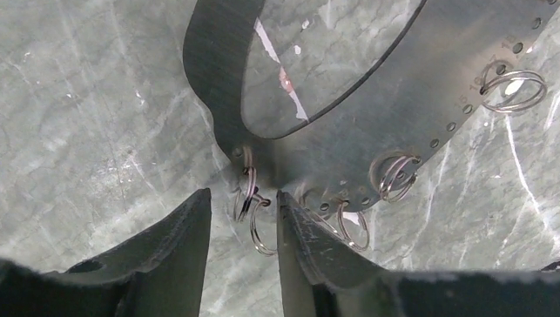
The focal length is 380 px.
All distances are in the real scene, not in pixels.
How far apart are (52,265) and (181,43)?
114mm

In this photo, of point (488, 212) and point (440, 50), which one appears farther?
point (488, 212)

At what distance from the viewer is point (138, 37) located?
0.121 metres

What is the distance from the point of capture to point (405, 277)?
0.035 m

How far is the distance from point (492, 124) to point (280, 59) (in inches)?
4.01

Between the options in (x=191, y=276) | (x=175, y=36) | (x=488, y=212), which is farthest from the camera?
(x=488, y=212)

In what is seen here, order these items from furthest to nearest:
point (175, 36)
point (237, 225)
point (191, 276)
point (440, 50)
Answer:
point (237, 225) → point (440, 50) → point (175, 36) → point (191, 276)

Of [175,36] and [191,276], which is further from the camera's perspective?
[175,36]

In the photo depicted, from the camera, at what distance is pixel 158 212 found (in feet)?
0.514

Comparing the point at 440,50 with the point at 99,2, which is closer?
the point at 99,2

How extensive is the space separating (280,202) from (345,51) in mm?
60

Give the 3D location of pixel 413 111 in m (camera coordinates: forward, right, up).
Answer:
(0.158, 0.055, 0.020)

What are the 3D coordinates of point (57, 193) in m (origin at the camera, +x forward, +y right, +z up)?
(0.142, -0.087, -0.014)

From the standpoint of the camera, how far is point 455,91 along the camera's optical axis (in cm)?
15.7

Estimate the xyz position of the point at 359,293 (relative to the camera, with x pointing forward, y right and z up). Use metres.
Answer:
(0.038, 0.008, -0.013)

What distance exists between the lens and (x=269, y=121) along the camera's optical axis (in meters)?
0.146

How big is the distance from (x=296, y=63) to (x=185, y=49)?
40 millimetres

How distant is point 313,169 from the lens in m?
0.162

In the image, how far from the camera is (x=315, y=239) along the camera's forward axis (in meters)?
0.095

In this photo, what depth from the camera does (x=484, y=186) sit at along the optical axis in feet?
0.620

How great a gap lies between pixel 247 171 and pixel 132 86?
0.183 ft

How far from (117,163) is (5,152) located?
0.039 meters

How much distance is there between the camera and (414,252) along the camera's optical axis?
0.666 feet
